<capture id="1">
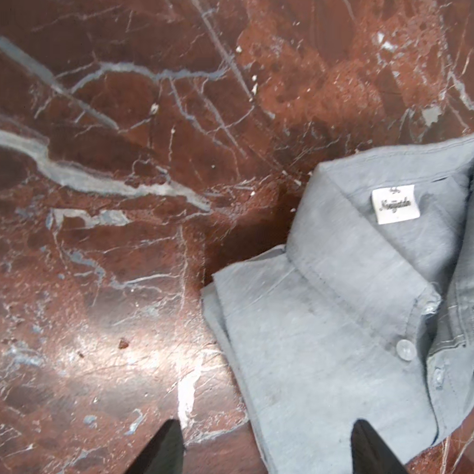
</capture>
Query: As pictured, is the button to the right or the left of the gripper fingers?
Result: right
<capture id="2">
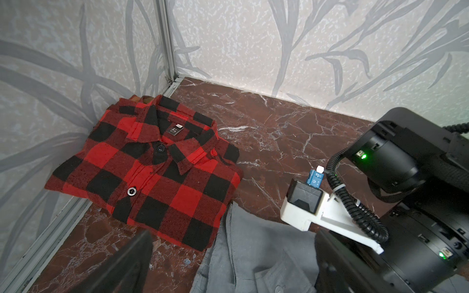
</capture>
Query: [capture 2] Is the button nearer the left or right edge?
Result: left
